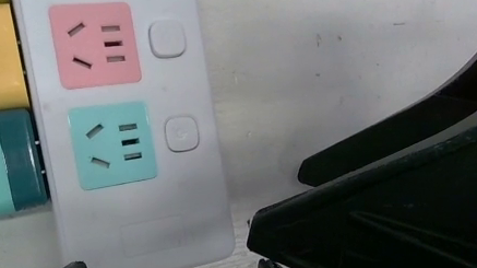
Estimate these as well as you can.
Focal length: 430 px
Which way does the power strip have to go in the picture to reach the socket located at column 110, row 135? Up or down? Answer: down
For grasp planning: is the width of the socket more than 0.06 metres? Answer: no
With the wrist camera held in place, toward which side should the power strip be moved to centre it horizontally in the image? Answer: right
